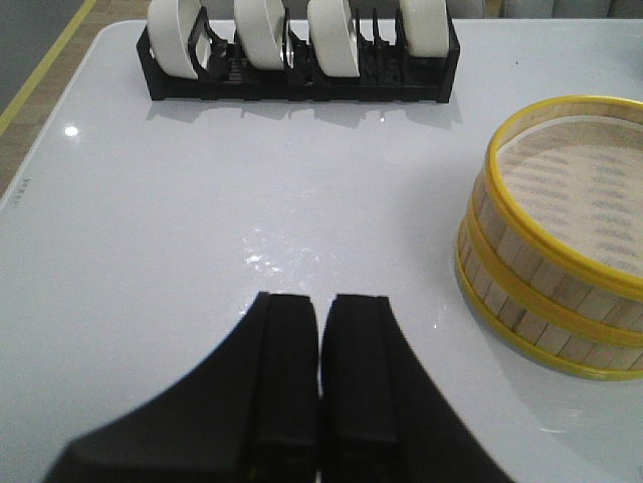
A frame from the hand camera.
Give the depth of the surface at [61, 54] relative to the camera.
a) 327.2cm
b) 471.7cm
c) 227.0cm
c

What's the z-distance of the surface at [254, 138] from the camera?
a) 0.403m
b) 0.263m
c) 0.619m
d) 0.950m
c

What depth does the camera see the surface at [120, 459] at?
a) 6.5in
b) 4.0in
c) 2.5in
c

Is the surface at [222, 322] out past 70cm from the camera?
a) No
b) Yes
a

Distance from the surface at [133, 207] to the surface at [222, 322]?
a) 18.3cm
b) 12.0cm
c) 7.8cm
a

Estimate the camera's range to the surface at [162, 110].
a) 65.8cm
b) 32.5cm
a

